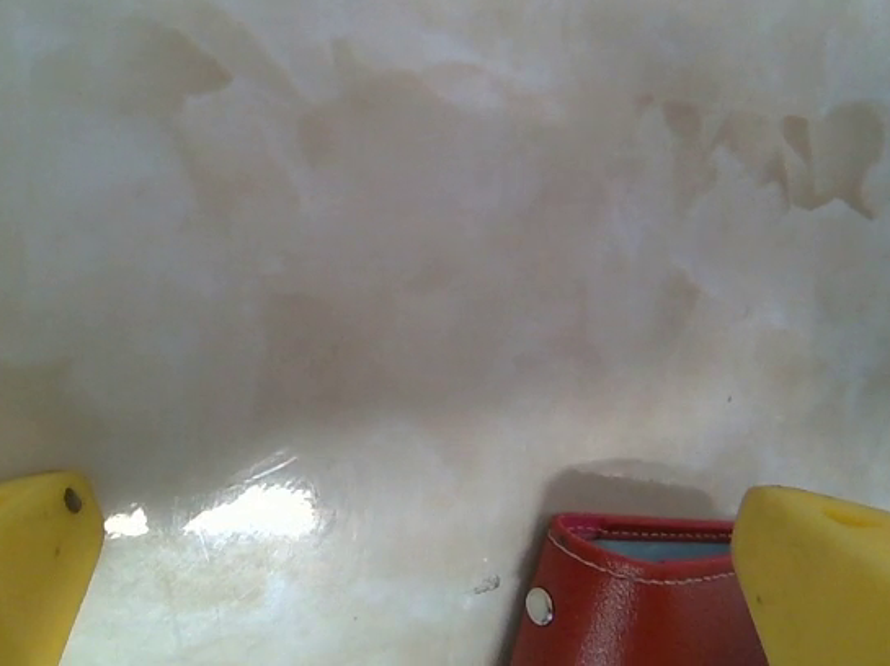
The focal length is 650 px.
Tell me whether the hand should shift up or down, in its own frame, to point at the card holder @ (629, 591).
It's down.
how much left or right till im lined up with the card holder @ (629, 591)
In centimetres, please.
Looks like 4.0 centimetres right.
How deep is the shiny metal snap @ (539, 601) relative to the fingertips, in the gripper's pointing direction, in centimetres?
1.6 centimetres or so.
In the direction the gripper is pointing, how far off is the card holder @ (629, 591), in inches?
That'd be 0.5 inches.
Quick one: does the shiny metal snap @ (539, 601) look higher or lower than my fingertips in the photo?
In the photo, the shiny metal snap @ (539, 601) appears lower than the fingertips.
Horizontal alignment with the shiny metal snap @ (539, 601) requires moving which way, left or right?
Should be right.
